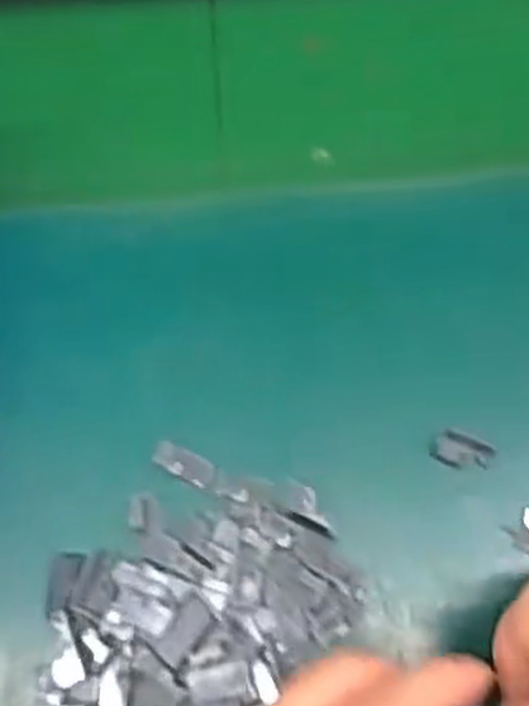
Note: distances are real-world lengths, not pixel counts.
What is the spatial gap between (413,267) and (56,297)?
0.503 feet

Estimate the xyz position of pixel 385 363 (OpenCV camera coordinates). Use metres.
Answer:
(0.051, 0.003, 0.359)

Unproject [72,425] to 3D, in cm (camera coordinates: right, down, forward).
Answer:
(-7.4, 2.6, 34.2)

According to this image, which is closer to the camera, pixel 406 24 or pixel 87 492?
pixel 87 492

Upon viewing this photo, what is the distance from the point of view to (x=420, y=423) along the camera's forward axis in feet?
1.156

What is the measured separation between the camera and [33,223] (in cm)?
37.9

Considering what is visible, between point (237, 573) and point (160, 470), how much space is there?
1.84 inches

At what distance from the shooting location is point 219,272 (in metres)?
0.368

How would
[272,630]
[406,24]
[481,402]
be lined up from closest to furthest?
1. [272,630]
2. [481,402]
3. [406,24]

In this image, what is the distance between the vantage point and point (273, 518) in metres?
0.323

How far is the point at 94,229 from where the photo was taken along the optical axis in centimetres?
37.7

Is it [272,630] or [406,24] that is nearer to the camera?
[272,630]

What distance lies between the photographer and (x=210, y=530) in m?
0.324

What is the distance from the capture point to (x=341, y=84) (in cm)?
52.4

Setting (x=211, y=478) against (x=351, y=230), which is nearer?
(x=211, y=478)

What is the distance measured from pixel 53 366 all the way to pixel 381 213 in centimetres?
15.4

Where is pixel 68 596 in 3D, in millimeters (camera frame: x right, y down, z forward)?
(-67, 81, 319)

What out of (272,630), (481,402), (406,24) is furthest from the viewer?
(406,24)

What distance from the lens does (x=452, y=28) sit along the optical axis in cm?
50.1

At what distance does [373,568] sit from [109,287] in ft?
0.506

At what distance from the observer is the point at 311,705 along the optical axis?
0.241m

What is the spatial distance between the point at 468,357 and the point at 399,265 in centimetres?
4.9

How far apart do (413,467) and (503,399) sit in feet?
0.154
